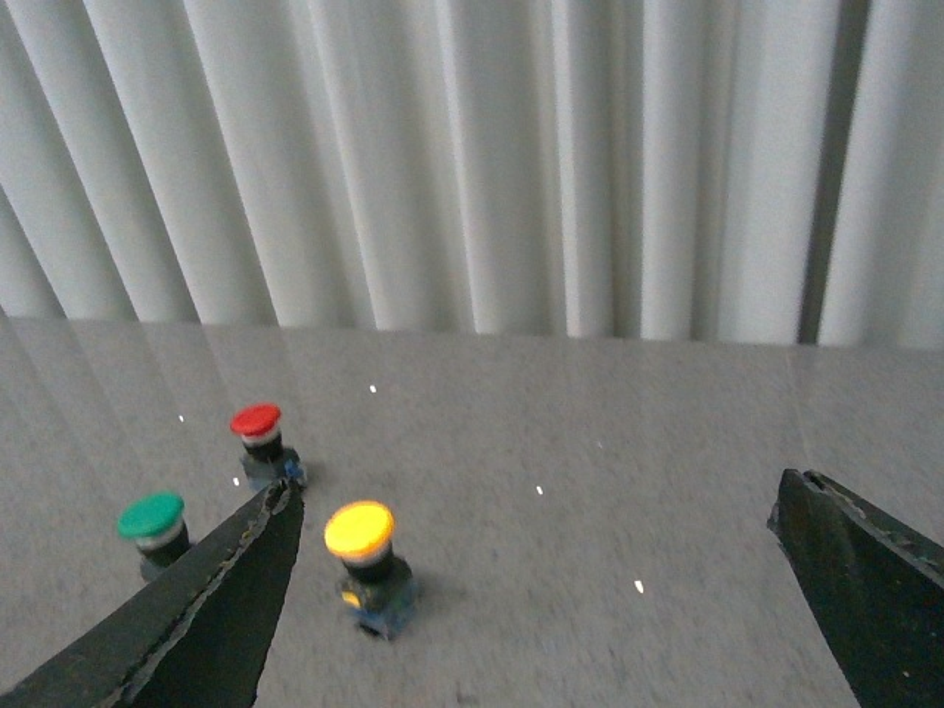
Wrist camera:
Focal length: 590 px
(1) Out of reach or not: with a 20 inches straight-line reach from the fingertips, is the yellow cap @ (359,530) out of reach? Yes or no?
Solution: no
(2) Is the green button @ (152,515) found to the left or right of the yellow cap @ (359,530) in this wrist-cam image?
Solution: left
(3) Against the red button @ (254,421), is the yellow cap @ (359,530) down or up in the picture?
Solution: down
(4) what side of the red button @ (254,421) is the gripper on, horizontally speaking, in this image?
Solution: right
